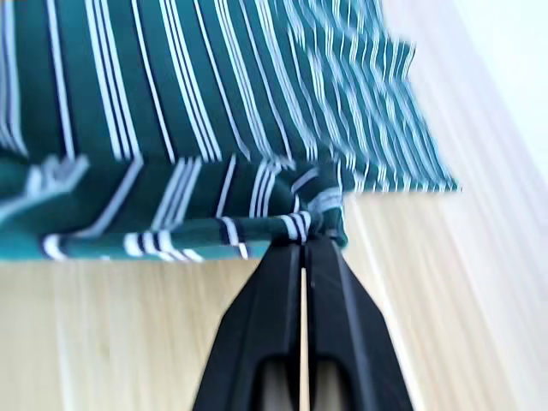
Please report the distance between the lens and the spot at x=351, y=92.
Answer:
The spot at x=351, y=92 sits about 25.7 cm away.
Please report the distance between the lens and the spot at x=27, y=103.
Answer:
The spot at x=27, y=103 sits about 10.4 cm away.
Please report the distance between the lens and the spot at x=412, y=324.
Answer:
The spot at x=412, y=324 sits about 20.5 cm away.
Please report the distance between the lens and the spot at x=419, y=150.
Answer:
The spot at x=419, y=150 sits about 31.1 cm away.
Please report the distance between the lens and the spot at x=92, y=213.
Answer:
The spot at x=92, y=213 sits about 10.3 cm away.
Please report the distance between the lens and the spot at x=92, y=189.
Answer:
The spot at x=92, y=189 sits about 10.5 cm away.
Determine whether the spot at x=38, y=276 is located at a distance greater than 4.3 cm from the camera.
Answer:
yes
